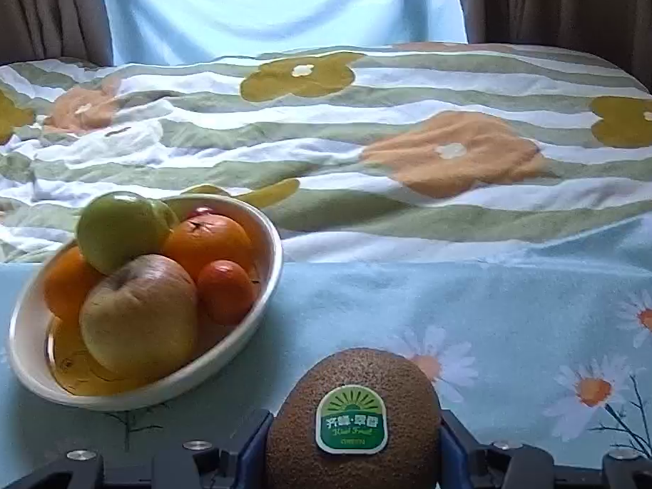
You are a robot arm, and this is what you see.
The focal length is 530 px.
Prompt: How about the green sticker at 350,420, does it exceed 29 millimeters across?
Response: no

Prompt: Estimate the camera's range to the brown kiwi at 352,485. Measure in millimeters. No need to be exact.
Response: I'd estimate 111 millimeters.

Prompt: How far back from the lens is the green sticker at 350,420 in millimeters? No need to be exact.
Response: About 120 millimeters.

